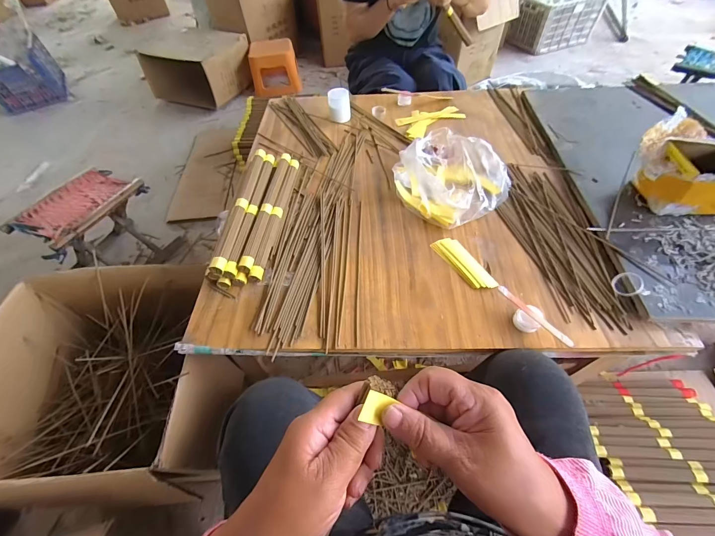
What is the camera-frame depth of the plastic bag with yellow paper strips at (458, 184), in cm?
62.8
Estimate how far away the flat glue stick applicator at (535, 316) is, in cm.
45.9
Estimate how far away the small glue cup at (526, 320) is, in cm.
47.1
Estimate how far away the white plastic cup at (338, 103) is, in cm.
81.6
